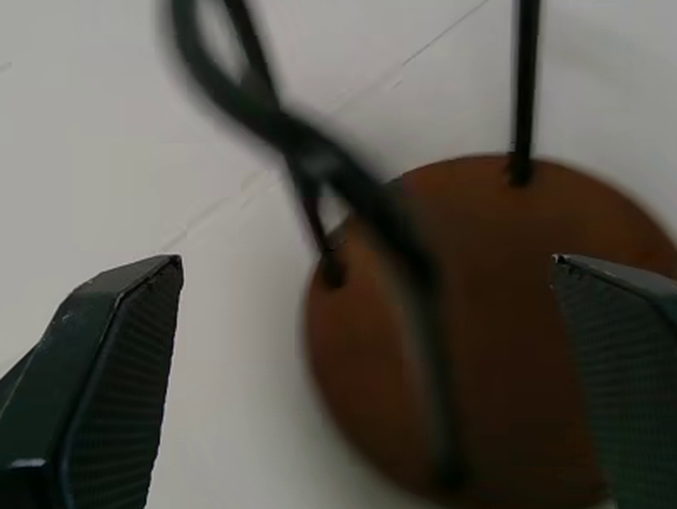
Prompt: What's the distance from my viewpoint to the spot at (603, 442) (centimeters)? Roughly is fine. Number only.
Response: 9

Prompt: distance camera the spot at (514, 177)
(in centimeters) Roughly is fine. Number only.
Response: 21

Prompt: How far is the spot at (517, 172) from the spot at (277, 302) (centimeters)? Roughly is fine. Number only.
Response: 9

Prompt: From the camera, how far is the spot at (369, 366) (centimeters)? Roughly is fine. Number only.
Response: 19

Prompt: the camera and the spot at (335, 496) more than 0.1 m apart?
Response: yes

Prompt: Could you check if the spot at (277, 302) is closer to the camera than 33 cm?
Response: yes

